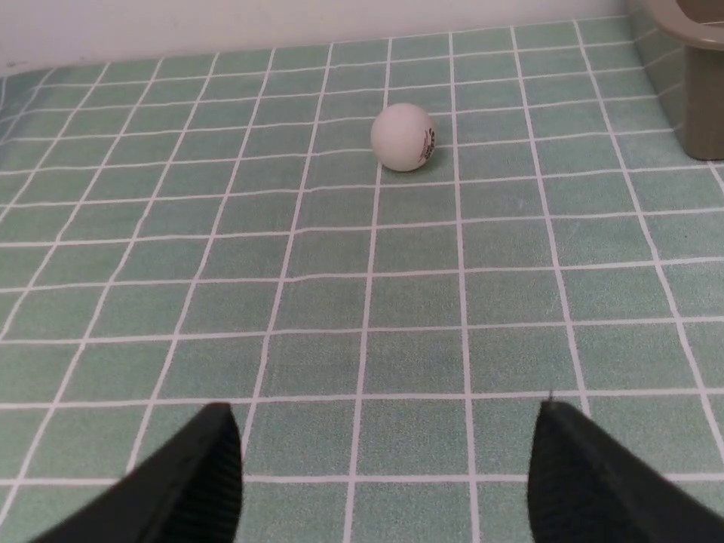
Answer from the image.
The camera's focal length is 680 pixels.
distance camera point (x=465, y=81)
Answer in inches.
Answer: approx. 19.8 inches
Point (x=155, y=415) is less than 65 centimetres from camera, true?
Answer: yes
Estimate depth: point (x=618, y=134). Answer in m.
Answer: approx. 0.431 metres
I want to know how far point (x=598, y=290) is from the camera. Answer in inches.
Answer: approx. 13.4 inches
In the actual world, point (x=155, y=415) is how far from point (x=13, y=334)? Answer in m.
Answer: approx. 0.109 metres
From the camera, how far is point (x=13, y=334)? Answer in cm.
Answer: approx. 37.0 centimetres
